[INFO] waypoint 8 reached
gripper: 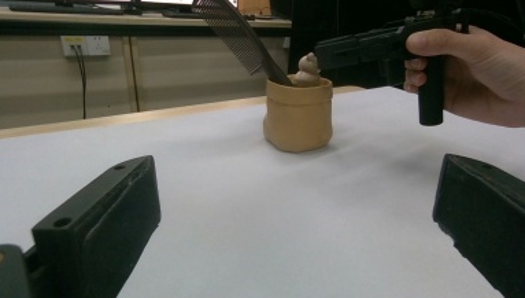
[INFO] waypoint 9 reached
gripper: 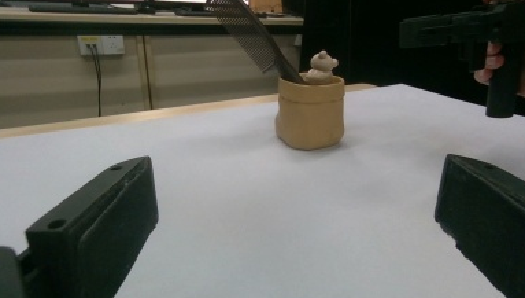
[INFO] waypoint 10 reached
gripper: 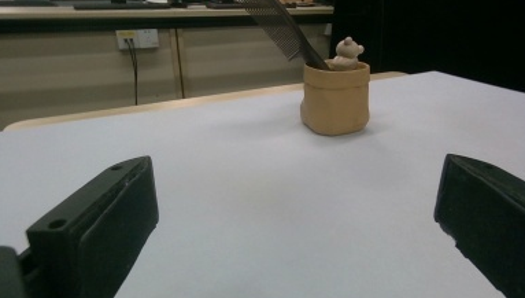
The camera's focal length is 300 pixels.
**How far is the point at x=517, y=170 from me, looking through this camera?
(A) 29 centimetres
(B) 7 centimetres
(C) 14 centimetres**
A

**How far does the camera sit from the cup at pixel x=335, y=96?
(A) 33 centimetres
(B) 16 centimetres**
A

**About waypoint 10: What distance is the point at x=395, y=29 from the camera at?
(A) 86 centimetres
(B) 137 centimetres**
B

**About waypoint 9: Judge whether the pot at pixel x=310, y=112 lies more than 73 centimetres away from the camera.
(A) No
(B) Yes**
A

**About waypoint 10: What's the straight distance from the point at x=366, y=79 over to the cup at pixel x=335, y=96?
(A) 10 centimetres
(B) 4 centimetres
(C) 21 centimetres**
B

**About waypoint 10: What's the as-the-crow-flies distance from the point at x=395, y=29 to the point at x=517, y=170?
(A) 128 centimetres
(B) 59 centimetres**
A

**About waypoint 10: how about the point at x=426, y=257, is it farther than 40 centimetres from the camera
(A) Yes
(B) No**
B

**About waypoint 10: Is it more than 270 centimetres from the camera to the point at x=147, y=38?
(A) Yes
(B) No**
B

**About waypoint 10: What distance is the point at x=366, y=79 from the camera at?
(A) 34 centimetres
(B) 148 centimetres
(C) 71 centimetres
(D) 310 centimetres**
A

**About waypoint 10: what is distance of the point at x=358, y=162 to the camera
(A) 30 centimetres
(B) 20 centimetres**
A

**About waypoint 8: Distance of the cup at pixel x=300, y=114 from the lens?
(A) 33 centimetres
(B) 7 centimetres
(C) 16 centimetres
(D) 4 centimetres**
A

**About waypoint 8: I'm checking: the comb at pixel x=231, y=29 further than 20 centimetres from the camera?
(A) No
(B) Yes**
B

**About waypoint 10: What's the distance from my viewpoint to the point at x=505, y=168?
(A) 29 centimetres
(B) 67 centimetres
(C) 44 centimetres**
A

